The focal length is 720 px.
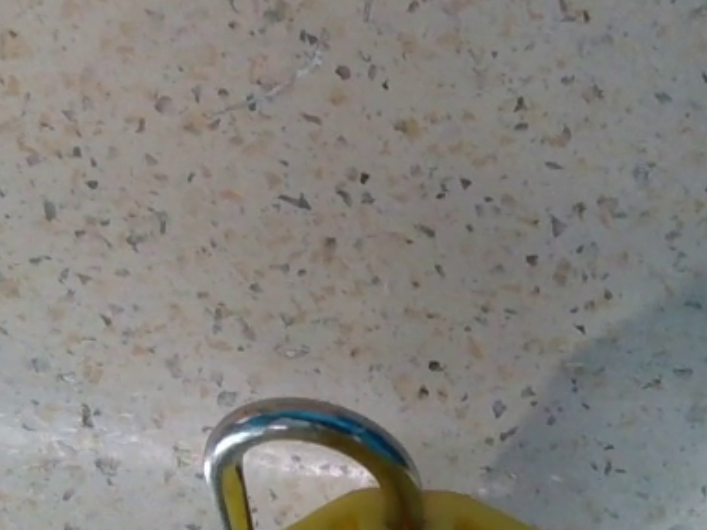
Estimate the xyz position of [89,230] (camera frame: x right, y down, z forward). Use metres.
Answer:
(-0.045, -0.006, 0.126)

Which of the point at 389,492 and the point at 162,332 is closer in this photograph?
the point at 389,492

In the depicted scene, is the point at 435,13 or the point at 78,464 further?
the point at 78,464

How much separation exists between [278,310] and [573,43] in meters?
0.07

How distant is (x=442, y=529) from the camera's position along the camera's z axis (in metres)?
0.08

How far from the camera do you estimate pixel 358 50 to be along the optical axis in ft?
0.38

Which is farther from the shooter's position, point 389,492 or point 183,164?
point 183,164

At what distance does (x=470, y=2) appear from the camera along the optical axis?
0.375 feet

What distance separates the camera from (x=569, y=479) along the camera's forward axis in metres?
0.13

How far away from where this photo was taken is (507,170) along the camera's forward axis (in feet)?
0.39

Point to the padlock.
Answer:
[306,433]

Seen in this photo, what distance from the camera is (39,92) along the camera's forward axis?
0.397 feet

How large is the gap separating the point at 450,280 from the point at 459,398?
0.072 feet

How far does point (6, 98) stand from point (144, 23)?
26 millimetres

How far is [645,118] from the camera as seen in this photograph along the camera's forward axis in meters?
0.12

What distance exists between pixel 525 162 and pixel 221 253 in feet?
0.18

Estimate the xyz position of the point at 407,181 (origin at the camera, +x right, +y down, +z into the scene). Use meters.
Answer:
(0.009, -0.014, 0.121)

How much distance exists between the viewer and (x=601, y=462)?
0.13 metres
